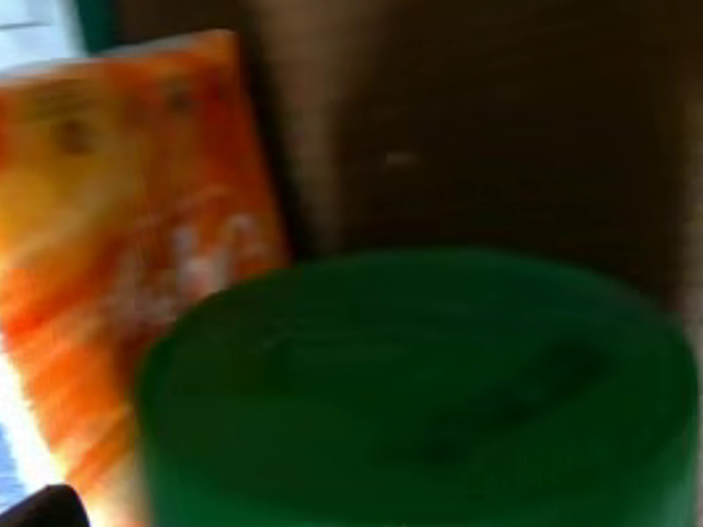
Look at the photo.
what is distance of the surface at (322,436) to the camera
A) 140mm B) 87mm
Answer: B)
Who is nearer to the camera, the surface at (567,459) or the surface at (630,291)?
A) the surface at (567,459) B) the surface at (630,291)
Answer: A)
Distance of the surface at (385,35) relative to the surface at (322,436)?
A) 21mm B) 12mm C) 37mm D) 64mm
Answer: D)
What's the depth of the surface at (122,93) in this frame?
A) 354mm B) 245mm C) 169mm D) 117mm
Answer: D)
